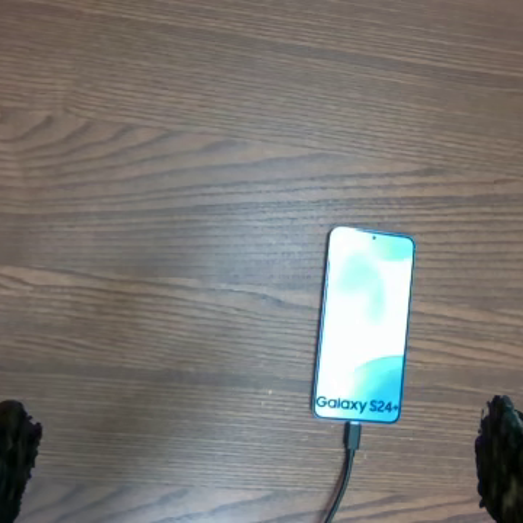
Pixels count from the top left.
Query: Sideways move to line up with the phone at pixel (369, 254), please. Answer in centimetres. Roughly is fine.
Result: 9 cm to the right.
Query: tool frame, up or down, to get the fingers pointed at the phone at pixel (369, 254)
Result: The gripper should go down.
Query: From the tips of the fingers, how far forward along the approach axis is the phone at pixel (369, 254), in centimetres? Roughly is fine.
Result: 29 cm along the approach axis.
